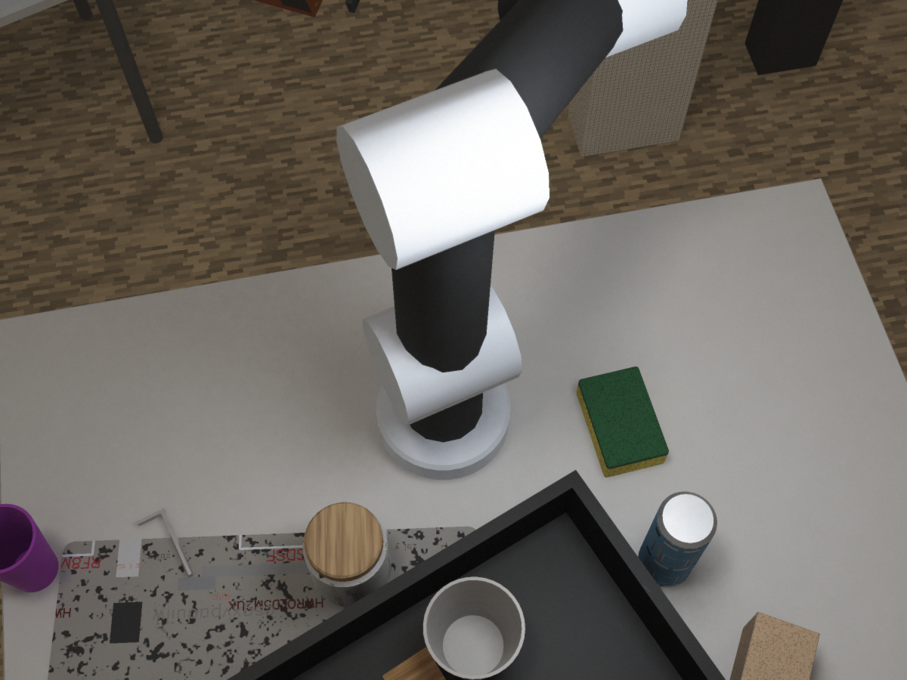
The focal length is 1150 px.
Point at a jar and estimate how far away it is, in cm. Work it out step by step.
Location: (346, 553)
Opposite edges: (325, 508), (368, 594)
Span in the image = √((368 - 325)² + (594 - 508)²) = 96 px
Physical span ≈ 9.1 cm
Depth = focal length · physical span / span in the image = 1150 · 9.1 / 96 = 109.0 cm
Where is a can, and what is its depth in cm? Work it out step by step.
Location: (678, 537)
Opposite edges: (651, 523), (701, 554)
Span in the image = √((701 - 651)² + (554 - 523)²) = 59 px
Physical span ≈ 5.1 cm
Depth = focal length · physical span / span in the image = 1150 · 5.1 / 59 = 99.4 cm
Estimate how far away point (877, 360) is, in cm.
124.1
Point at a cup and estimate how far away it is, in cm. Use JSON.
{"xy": [17, 545], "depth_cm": 112.8}
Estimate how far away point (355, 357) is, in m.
1.245
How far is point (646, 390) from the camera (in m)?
1.192
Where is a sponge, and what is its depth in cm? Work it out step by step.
Location: (621, 421)
Opposite edges: (606, 373), (638, 469)
Span in the image = √((638 - 606)² + (469 - 373)²) = 101 px
Physical span ≈ 10.5 cm
Depth = focal length · physical span / span in the image = 1150 · 10.5 / 101 = 119.6 cm
